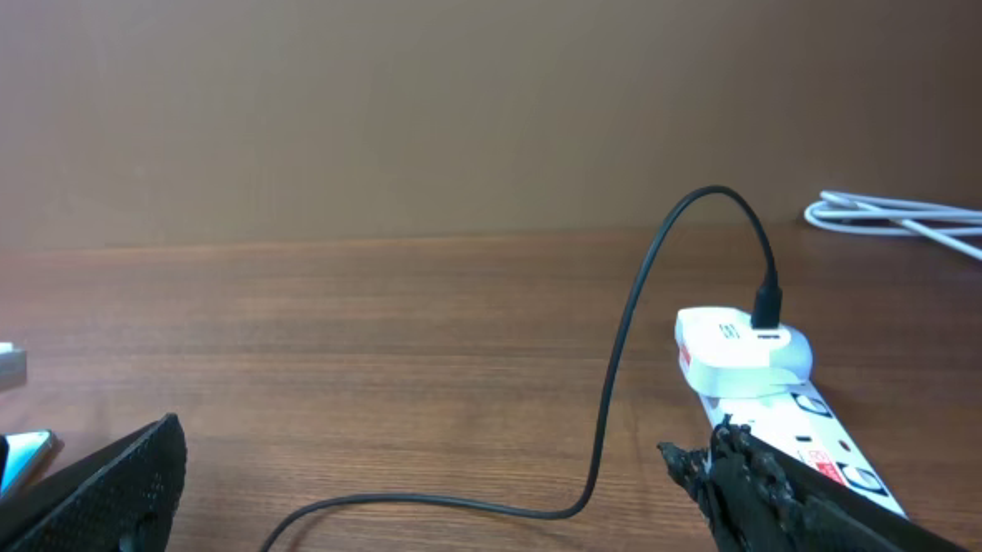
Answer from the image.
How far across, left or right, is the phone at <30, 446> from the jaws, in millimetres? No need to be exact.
left: 273mm

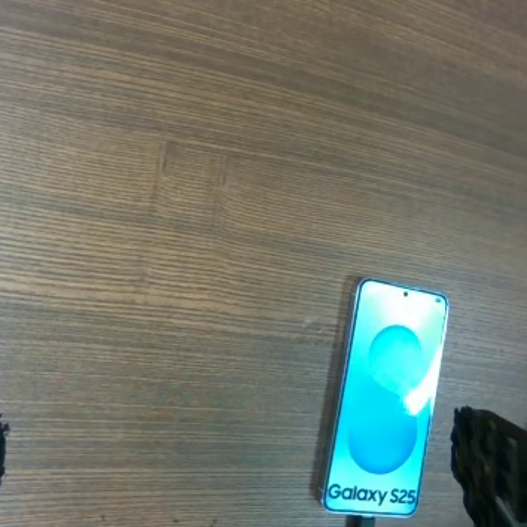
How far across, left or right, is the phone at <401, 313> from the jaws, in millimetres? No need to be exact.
right: 106mm

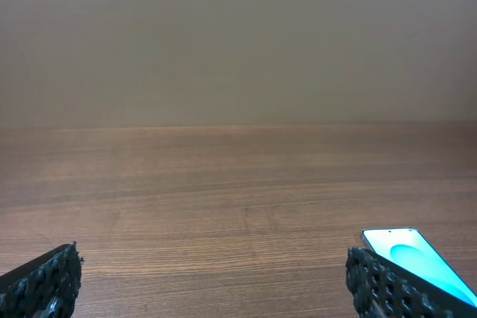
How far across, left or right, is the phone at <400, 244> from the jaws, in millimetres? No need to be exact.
right: 206mm

